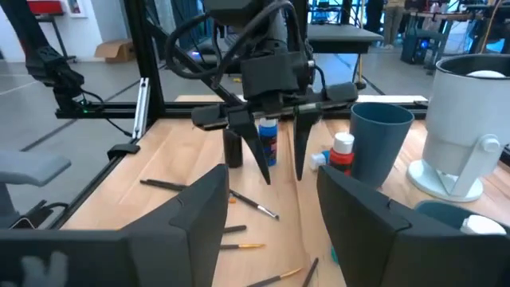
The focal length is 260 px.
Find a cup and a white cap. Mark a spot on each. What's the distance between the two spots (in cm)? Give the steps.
Cup: at (378, 131), depth ≈ 35.1 cm
White cap: at (344, 139), depth ≈ 35.8 cm
Offset in the image plane ≈ 4.4 cm
Depth offset = 35.8 - 35.1 = 0.7 cm
Distance = √(offset in the image plane² + depth offset²) = √(4.4² + 0.7²) = 4.5 cm
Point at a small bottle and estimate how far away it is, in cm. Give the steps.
Pixel: (340, 154)
Edges: (331, 150), (353, 154)
Size in the image = √((353 - 331)² + (154 - 150)²) = 22 px
True size ≈ 3.0 cm
Distance = focal length · true size / size in the image = 260 · 3.0 / 22 = 35.5 cm
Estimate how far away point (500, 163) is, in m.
0.472
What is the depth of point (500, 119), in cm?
31.1
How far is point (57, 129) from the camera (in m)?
2.546
